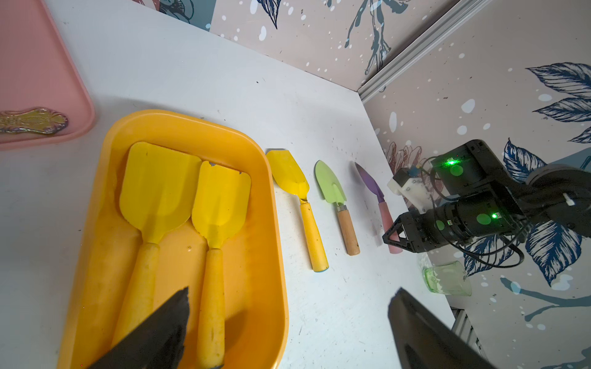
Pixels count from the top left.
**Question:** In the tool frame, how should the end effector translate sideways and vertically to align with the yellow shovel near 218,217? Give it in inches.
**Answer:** Left 3.6in, then down 2.6in

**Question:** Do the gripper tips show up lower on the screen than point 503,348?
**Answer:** No

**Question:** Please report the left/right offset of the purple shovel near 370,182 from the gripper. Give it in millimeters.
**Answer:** Right 189mm

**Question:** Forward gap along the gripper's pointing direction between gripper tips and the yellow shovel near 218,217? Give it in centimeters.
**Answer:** 14.8cm

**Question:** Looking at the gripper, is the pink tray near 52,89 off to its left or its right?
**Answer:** Left

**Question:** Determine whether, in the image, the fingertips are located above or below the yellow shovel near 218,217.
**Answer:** Below

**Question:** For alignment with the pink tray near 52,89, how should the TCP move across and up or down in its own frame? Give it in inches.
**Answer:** Left 9.7in, then up 2.8in

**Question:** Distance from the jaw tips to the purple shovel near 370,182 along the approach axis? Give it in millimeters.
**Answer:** 382mm

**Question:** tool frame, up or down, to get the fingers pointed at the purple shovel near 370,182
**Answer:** Down

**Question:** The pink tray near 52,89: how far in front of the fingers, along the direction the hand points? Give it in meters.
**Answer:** 0.168m

